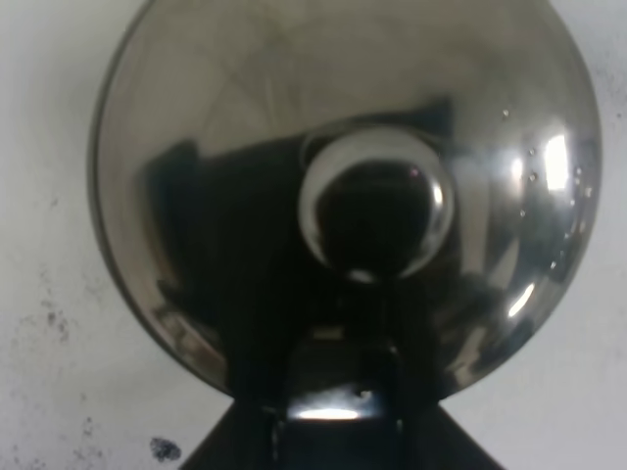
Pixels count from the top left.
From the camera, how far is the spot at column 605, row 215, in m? 0.179
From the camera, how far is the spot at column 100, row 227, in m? 0.168
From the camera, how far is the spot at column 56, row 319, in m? 0.180
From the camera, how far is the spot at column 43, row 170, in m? 0.175
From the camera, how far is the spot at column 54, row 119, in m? 0.174
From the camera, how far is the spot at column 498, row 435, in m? 0.186
